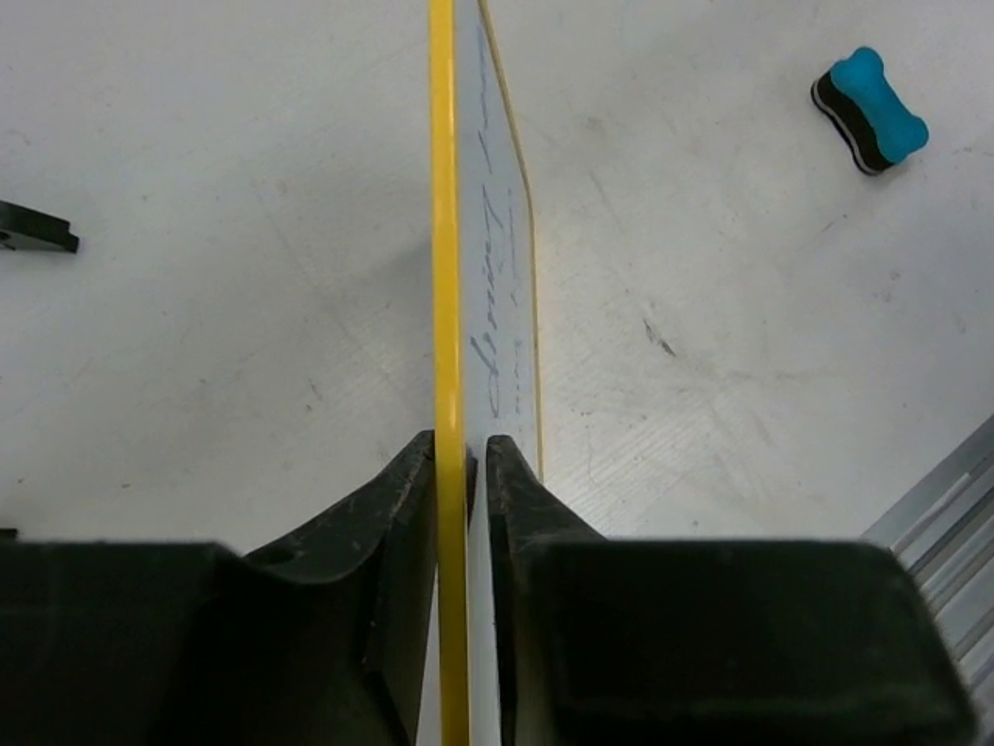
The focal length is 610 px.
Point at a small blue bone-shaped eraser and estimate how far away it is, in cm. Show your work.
Position in the image: (881, 132)
Endpoints: (836, 62), (901, 161)
Size in the image = √((901 - 836)² + (161 - 62)²) = 118 px
Physical size ≈ 7.1 cm
Depth = focal length · physical size / size in the image = 610 · 7.1 / 118 = 36.7 cm
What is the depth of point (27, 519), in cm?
28.8
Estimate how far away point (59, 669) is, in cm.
3.6
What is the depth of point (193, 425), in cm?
30.4
